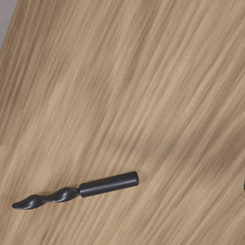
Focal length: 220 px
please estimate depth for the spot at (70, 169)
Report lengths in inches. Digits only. 6.6
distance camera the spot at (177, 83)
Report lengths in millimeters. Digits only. 143
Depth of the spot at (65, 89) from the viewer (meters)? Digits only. 0.152
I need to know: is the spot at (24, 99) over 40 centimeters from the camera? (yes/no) No.
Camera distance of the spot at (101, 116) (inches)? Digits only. 6.1
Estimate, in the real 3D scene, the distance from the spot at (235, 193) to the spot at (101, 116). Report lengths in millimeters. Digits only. 114
